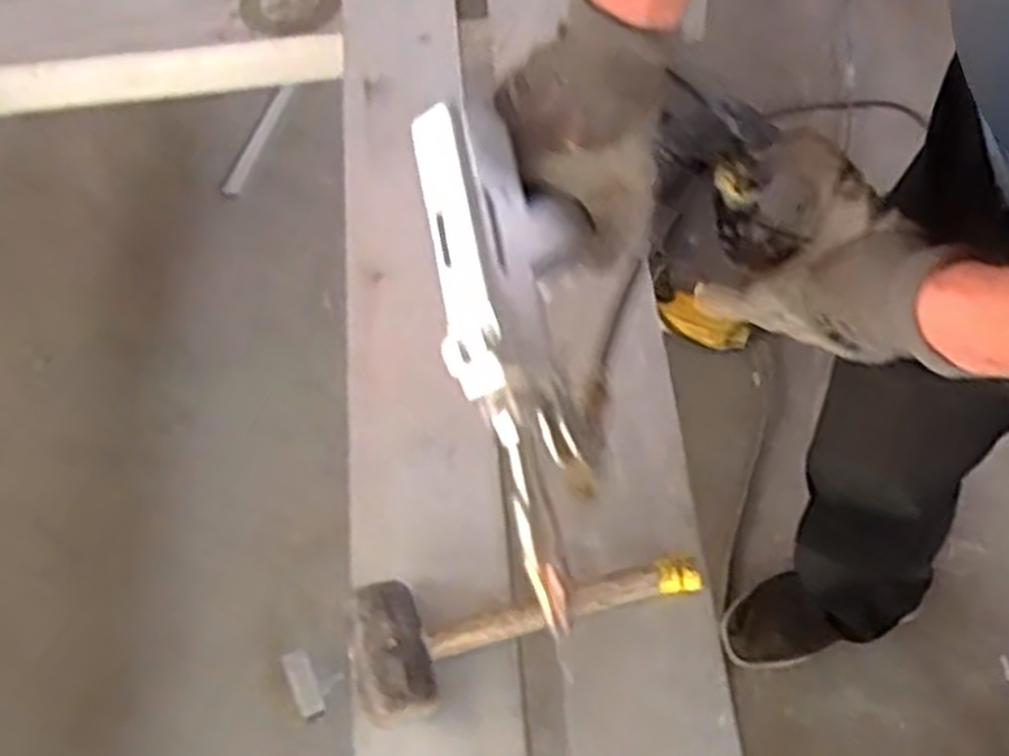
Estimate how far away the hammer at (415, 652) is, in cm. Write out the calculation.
Opposite edges: (350, 659), (700, 572)
Real size across the line of sight ≈ 26.3 cm
Apparent size = √((700 - 350)² + (659 - 572)²) = 361 px
Focal length ≈ 980 px
Depth = focal length · real size / apparent size = 980 · 26.3 / 361 = 71.4 cm
